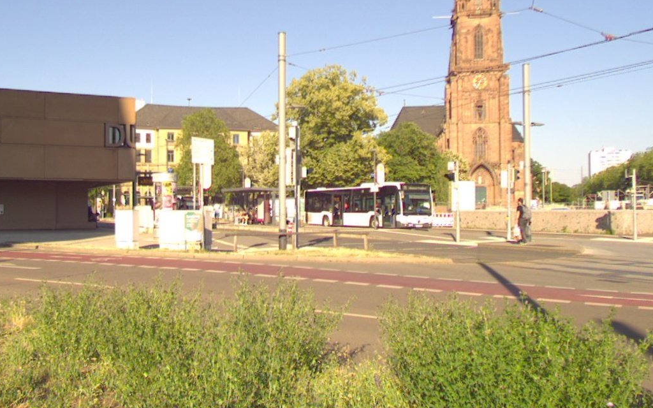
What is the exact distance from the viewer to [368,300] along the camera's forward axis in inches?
414

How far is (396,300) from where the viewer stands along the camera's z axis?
35.1ft

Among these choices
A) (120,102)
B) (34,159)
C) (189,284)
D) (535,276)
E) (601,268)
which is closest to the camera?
(189,284)

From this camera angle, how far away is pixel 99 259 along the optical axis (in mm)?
17711

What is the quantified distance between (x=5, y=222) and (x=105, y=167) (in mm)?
6869

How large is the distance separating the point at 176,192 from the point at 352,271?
14.1 meters

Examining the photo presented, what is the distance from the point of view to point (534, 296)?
37.5 feet

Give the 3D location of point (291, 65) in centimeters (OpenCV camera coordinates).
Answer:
(-125, -455, 2145)

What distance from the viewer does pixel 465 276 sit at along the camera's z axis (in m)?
14.5

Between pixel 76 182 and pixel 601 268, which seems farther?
pixel 76 182

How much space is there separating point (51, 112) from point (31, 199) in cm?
583

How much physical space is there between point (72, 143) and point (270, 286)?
2561cm

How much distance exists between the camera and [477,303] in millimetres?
10503

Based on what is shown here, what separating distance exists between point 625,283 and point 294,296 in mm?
7203

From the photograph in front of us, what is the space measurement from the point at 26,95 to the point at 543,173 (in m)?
39.7

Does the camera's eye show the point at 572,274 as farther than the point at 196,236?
No

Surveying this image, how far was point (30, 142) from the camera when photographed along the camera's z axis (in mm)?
32354

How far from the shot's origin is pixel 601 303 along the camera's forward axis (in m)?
10.7

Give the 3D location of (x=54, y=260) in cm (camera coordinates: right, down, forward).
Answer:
(-778, 158, 1739)

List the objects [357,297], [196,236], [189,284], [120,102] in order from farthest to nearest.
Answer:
1. [120,102]
2. [196,236]
3. [189,284]
4. [357,297]

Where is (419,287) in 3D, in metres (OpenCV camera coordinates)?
(1.69, 1.52, 12.27)

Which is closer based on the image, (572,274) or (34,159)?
(572,274)

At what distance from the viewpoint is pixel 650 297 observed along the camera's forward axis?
11.4 metres
